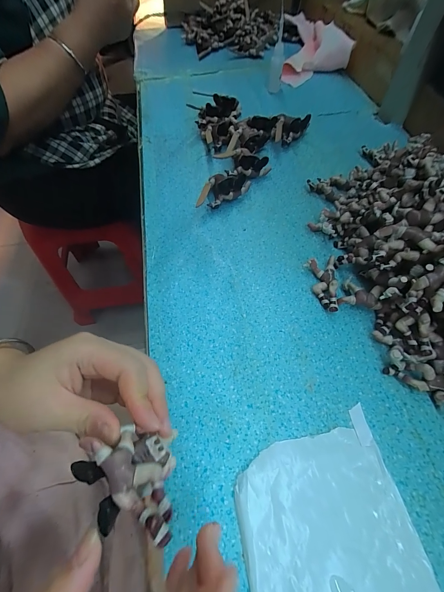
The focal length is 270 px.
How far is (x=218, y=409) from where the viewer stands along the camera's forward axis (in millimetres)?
227

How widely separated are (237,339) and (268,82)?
1.722ft

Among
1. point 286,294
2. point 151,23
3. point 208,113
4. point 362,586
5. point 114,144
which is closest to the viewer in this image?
point 362,586

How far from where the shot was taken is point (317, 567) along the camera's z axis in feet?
0.59

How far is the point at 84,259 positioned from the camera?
120.7 centimetres

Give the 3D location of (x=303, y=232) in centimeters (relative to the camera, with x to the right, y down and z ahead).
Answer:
(9.8, -7.7, 32.6)

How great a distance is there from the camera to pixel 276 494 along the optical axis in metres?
0.20

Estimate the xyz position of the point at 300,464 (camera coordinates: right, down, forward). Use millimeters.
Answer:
(60, 129, 206)

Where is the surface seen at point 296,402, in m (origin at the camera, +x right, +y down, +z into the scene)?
(0.064, 0.091, 0.231)

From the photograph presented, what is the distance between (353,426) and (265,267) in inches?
6.78

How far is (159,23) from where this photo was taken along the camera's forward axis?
0.66m

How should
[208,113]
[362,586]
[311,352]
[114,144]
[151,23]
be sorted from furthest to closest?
[151,23]
[114,144]
[208,113]
[311,352]
[362,586]

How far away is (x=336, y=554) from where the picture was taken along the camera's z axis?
7.15 inches

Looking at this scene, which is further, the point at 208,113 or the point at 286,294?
the point at 208,113

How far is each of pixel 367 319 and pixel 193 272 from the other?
0.612ft

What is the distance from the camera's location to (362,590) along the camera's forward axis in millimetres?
172

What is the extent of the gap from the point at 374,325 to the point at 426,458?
4.37 inches

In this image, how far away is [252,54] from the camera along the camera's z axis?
58.6 centimetres

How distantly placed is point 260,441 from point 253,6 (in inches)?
37.33

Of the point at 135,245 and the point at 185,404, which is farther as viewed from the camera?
the point at 135,245

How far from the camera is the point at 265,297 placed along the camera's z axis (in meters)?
0.28

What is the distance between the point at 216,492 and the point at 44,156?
617 millimetres
